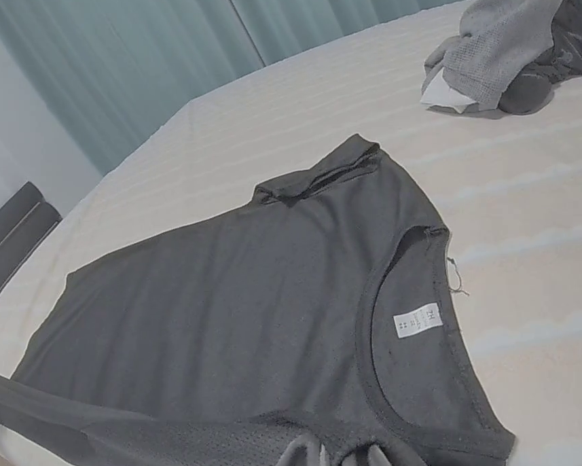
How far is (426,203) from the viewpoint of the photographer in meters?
0.31

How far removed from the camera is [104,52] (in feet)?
5.89

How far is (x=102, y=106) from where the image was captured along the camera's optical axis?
2.08 metres

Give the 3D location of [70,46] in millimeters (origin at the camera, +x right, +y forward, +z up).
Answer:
(-1336, 1798, 1120)

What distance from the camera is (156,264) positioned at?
18.59 inches

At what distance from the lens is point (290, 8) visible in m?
1.44

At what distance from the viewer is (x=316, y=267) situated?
1.044 feet

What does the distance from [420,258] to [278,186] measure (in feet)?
0.73

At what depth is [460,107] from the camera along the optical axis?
1.351ft

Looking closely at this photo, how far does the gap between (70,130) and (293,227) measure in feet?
8.48

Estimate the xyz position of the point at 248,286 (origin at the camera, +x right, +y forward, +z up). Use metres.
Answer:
(-0.043, 0.347, -0.053)

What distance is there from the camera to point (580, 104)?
1.052 feet

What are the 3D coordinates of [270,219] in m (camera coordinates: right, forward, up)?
(-0.024, 0.419, 0.017)

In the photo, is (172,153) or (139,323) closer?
(139,323)

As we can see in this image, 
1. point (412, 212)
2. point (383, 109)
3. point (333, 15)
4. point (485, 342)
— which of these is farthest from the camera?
point (333, 15)

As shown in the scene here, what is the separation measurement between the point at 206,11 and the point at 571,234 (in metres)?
1.80

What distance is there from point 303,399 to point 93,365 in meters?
0.28

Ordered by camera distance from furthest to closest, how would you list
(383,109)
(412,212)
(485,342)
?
(383,109), (412,212), (485,342)

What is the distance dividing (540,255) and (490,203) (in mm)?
76

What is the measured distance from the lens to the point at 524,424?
0.486 feet

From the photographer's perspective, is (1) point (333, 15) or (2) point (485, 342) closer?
(2) point (485, 342)

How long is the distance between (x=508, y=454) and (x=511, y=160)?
0.902ft

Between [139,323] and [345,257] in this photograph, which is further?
[139,323]
